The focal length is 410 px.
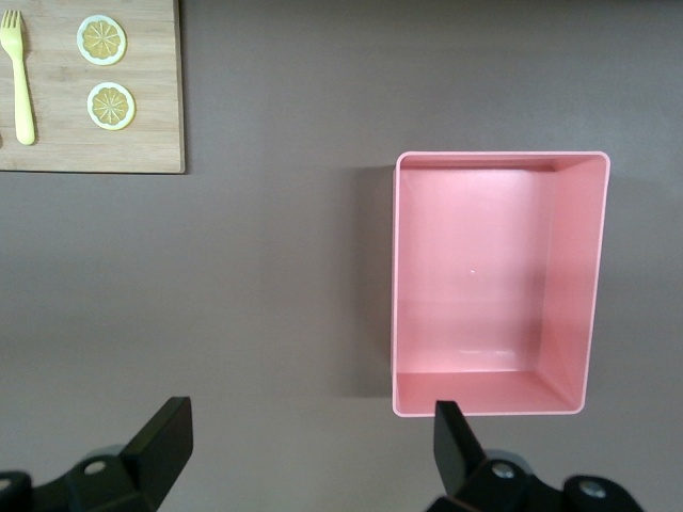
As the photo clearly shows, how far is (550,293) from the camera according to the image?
0.583 metres

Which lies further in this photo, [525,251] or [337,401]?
[337,401]

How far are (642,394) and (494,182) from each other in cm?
39.9

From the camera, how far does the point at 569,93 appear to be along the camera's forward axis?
0.542 meters

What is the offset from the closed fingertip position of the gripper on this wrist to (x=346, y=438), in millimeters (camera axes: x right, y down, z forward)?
(14, 216, 463)

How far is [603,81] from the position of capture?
0.540 m

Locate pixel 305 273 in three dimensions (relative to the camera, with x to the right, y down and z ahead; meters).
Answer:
(-0.054, 0.022, 0.581)

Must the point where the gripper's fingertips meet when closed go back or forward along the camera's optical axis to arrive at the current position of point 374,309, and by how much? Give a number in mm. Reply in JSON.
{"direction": "forward", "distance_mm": 427}

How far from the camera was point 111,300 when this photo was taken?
1.921 ft

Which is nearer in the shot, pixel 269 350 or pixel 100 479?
pixel 100 479

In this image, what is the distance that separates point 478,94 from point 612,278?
0.324 metres

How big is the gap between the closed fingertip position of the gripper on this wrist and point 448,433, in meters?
0.057

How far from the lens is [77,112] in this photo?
0.529m

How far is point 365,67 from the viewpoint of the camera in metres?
0.534

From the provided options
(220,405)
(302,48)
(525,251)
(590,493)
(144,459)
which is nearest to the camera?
(590,493)

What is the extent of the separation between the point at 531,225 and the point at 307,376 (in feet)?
1.263

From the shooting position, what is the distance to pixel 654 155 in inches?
21.91

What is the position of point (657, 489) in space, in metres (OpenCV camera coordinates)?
(0.493, 0.364, 0.645)

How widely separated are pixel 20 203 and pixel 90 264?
121mm

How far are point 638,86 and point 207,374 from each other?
28.19 inches

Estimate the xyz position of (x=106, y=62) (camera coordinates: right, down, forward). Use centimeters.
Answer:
(-30.2, -24.8, 51.8)

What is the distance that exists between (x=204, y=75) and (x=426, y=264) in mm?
388

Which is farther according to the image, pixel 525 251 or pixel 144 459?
pixel 525 251

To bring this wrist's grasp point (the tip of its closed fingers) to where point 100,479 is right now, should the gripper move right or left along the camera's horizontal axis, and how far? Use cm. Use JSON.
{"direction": "left", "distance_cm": 4.9}

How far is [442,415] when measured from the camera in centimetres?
13.5

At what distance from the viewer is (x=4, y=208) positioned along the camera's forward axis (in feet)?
1.839

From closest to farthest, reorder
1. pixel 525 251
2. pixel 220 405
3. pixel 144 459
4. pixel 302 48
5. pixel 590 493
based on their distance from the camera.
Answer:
pixel 590 493
pixel 144 459
pixel 302 48
pixel 525 251
pixel 220 405
